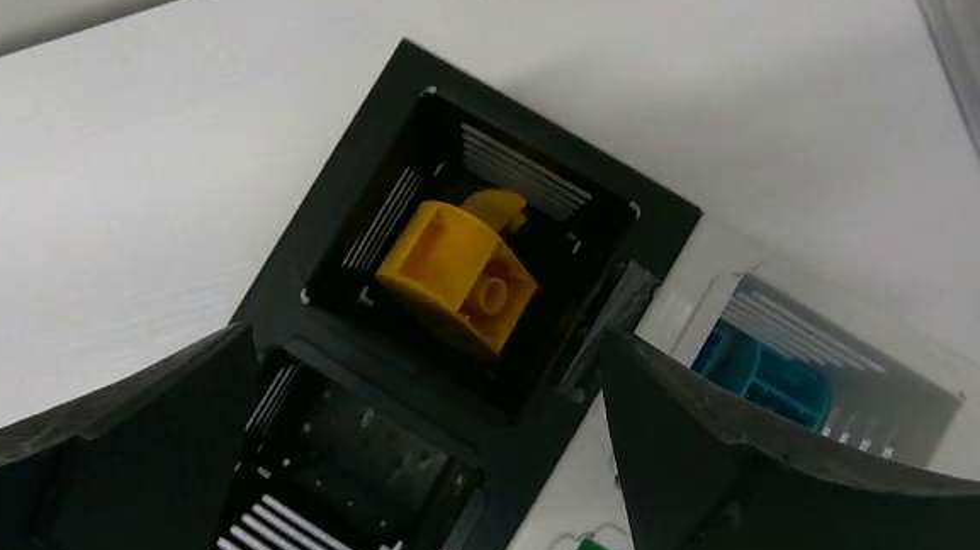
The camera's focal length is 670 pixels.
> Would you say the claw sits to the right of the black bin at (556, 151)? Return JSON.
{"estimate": false}
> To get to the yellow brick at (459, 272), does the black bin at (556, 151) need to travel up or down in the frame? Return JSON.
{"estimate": "down"}
